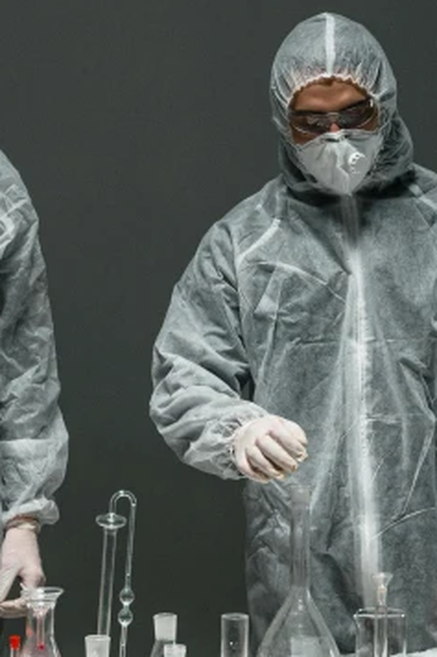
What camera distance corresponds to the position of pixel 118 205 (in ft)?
16.2

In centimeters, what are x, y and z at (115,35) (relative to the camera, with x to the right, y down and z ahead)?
(-29, -81, 491)

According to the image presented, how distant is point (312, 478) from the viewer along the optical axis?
2.96 metres

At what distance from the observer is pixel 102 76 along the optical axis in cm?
492

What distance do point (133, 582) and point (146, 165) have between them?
1.16 m

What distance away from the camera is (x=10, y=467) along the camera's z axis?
315cm

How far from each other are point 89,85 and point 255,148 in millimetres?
493

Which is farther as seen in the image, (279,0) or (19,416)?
(279,0)

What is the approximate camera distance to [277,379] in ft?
9.86

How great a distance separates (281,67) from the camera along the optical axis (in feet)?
10.0

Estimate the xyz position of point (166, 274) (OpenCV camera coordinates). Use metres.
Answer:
(-0.15, -0.15, 4.98)

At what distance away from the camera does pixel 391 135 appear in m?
3.07

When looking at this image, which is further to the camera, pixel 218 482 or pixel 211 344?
pixel 218 482

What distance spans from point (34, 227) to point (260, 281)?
46 centimetres

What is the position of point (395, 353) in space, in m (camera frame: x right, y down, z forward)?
(0.30, 0.04, 2.98)

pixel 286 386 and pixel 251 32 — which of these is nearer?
pixel 286 386

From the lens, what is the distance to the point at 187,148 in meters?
4.95

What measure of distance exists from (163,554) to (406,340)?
2.14 meters

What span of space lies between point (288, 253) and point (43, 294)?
1.60 ft

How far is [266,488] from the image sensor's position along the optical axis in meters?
2.98

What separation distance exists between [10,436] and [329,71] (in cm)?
86
